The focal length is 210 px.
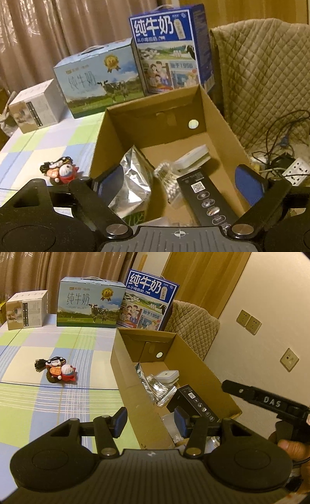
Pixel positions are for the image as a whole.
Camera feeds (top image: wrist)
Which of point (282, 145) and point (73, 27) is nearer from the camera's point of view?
point (282, 145)

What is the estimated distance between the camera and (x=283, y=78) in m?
0.665

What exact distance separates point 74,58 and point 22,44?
1.292 meters

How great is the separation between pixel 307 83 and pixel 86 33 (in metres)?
1.473

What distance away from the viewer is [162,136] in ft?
1.636

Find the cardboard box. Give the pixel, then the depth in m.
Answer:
[217, 115], 0.348 m

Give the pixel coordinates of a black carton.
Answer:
(206, 198)

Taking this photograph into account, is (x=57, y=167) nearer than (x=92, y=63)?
Yes

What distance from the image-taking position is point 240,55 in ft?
2.119

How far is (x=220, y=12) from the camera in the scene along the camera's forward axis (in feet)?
2.034

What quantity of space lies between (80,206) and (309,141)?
0.963m

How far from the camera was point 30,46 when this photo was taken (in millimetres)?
1487

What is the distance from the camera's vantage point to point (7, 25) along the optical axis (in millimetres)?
1357

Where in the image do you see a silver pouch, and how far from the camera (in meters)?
(131, 181), 0.359 meters

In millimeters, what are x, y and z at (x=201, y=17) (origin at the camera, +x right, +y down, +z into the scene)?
(126, -307, 542)

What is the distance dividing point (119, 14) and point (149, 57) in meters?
0.953

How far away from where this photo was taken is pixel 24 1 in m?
1.263

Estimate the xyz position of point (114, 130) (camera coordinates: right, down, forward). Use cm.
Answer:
(-9.0, 1.0, 46.8)

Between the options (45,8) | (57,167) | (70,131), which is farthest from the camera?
(45,8)

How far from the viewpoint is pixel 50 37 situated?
4.797 feet
